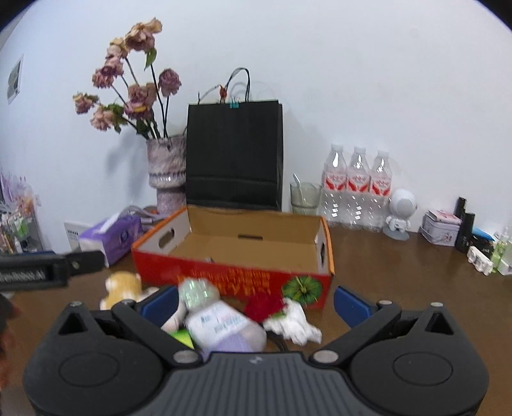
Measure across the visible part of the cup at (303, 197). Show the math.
True size ≈ 7.7 cm
Endpoints: (290, 197), (319, 199)
Size in pixels = sqrt((319 - 290)^2 + (199 - 197)^2) = 29 px
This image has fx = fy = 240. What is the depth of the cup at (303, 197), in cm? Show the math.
Distance = focal length * true size / size in pixels = 240 * 7.7 / 29 = 63.7 cm
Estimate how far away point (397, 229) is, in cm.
58.6
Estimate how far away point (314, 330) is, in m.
0.287
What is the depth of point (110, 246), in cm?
42.4
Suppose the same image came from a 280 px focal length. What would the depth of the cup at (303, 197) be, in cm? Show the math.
Distance = focal length * true size / size in pixels = 280 * 7.7 / 29 = 74.3 cm
